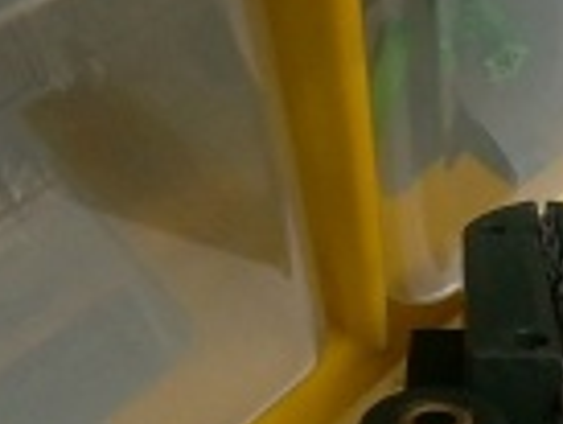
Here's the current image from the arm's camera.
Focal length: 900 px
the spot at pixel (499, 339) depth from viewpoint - 8 centimetres.
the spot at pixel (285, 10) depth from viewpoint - 7 centimetres.
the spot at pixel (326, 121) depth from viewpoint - 8 centimetres.
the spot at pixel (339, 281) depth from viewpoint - 9 centimetres.
